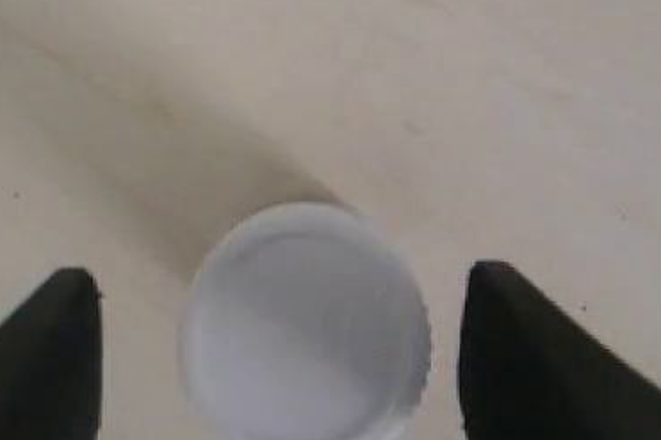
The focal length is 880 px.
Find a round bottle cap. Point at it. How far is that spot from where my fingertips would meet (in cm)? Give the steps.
Where the fingertips would meet: pixel (280, 326), depth: about 12.0 cm
Round bottle cap: pixel (305, 335), depth: about 12.3 cm
Ahead = object depth - fingertip depth = 12.3 - 12.0 = 0.3 cm
Right of the fingertips: about 0.4 cm
Down from the fingertips: about 0.2 cm
Straight-line distance = sqrt(ahead^2 + right^2 + down^2) = sqrt(0.3^2 + 0.4^2 + 0.2^2) = 0.5 cm
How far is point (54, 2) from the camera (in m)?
0.207
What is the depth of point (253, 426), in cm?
12.2
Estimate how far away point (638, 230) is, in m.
0.192
